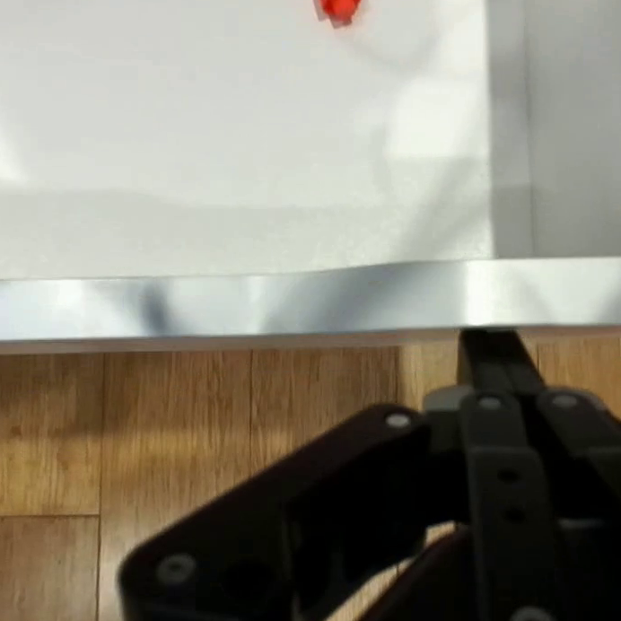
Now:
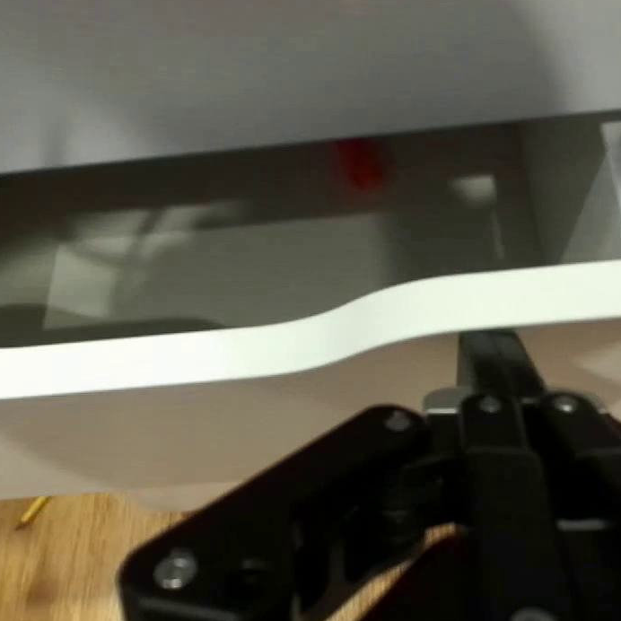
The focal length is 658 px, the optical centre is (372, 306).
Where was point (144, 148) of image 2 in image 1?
out of view
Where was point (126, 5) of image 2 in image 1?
out of view
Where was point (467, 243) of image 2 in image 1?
out of view
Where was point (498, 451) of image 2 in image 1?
on the gripper
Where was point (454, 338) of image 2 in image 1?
moved
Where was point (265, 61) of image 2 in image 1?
out of view
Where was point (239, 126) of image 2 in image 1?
out of view
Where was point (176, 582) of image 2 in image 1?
on the gripper
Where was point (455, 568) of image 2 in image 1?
on the gripper
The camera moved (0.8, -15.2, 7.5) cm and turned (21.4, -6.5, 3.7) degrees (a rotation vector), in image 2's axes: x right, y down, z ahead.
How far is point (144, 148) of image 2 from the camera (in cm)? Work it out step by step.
Match in image 1: out of view, so can't triangulate
Estimated depth: about 19.6 cm
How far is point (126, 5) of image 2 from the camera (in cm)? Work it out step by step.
Match in image 1: out of view, so can't triangulate
Estimated depth: about 15.2 cm
